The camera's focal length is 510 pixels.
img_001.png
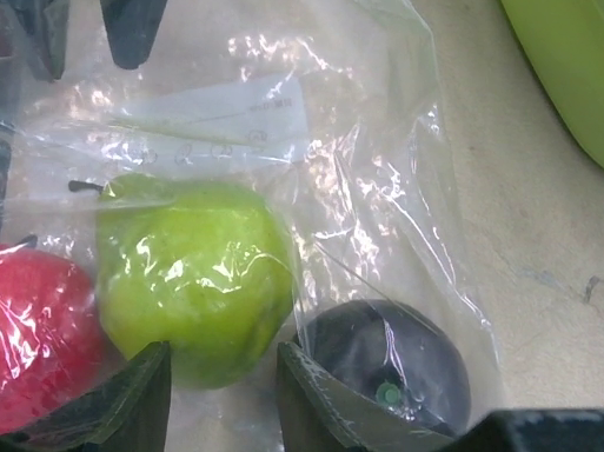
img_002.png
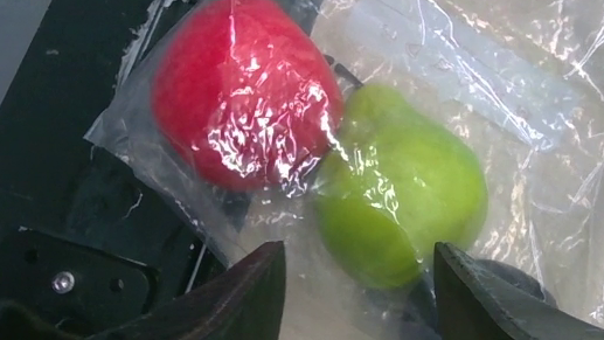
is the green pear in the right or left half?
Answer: right
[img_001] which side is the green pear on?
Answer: left
